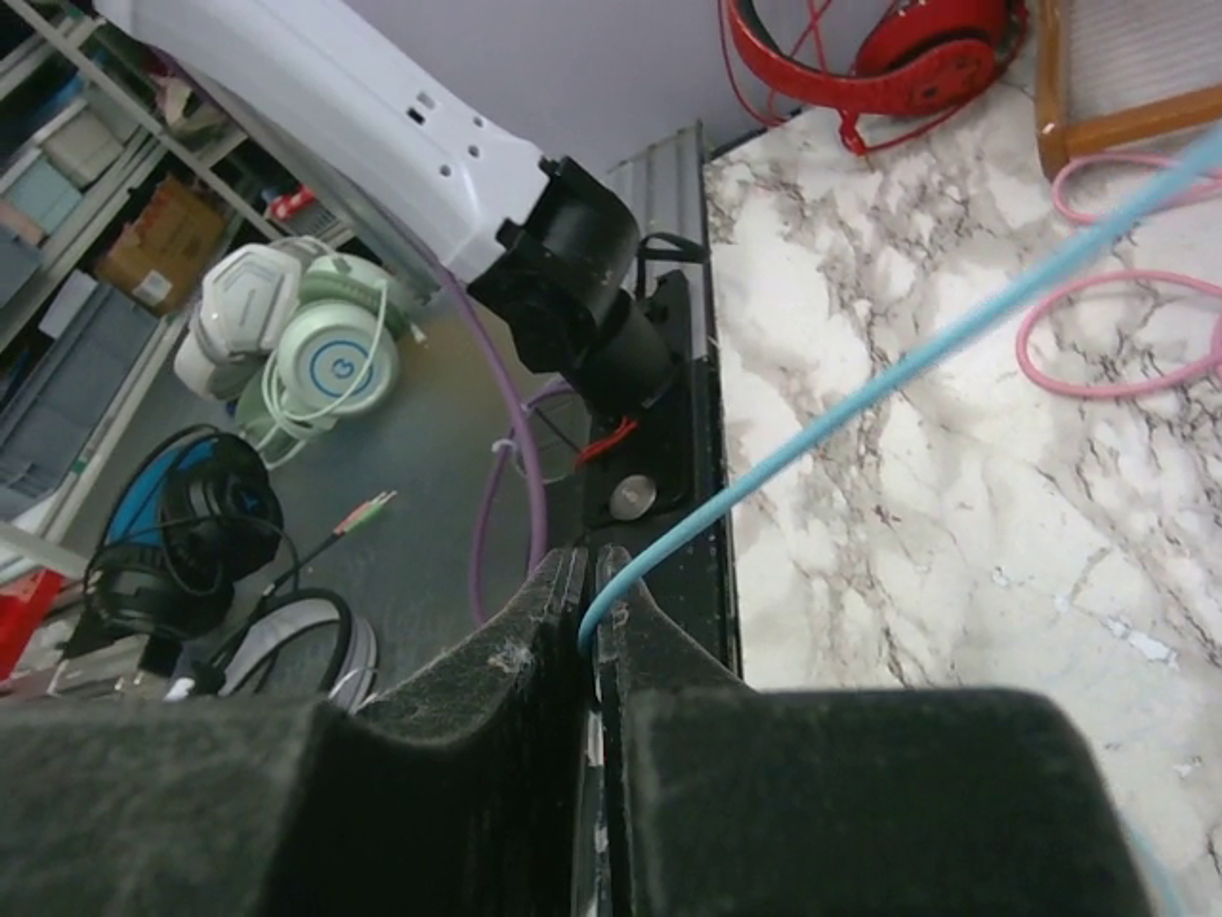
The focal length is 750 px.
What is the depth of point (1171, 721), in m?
0.244
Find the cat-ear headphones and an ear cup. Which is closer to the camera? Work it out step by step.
Cat-ear headphones: at (936, 52), depth ≈ 42.8 cm
Ear cup: at (134, 593), depth ≈ 56.4 cm
Depths: 42.8 < 56.4
Closer: cat-ear headphones
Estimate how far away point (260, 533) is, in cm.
60.2
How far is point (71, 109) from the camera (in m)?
2.094
